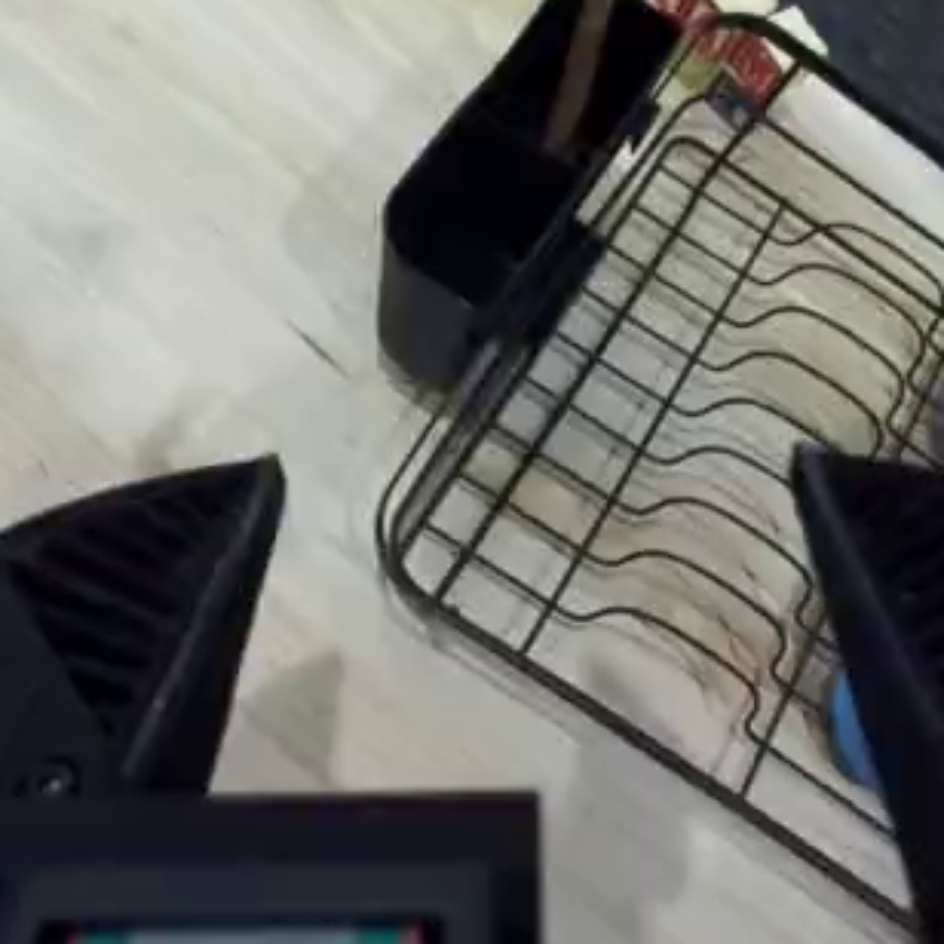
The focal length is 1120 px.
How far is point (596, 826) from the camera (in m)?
0.462
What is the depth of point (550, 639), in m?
0.483
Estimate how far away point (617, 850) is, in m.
0.461
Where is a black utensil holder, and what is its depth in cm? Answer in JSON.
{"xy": [485, 197], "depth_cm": 47.2}
